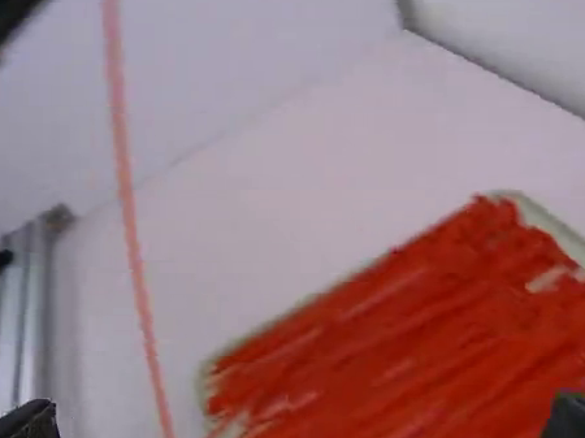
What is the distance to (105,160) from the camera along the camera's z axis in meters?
0.793

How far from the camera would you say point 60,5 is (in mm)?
665

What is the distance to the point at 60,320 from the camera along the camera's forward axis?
0.658 m

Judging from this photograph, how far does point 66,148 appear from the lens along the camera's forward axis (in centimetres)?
76.3

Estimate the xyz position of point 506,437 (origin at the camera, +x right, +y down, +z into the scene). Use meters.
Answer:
(0.155, 0.158, 0.358)

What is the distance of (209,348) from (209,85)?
428mm

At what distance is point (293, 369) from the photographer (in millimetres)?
467

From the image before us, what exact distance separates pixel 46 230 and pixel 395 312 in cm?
57.7

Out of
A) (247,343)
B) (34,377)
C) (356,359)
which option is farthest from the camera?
(34,377)

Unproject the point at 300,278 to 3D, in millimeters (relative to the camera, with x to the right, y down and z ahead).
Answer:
(9, 64, 547)

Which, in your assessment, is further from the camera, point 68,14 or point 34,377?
point 68,14

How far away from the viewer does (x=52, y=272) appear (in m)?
0.729

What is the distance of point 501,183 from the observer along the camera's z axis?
0.535m

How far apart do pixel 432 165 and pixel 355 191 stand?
9.4 centimetres

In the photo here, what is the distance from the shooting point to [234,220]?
664mm

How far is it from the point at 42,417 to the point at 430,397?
36.3 centimetres

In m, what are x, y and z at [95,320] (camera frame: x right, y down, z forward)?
(-0.244, 0.126, 0.631)

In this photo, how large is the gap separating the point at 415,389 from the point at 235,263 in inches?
10.70

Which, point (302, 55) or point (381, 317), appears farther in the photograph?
point (302, 55)

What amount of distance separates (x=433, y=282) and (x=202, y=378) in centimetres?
24.4

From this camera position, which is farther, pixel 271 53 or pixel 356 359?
pixel 271 53

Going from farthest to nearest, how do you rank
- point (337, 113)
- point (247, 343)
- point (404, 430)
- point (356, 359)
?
point (337, 113) → point (247, 343) → point (356, 359) → point (404, 430)

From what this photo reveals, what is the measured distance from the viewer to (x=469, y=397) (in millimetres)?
386
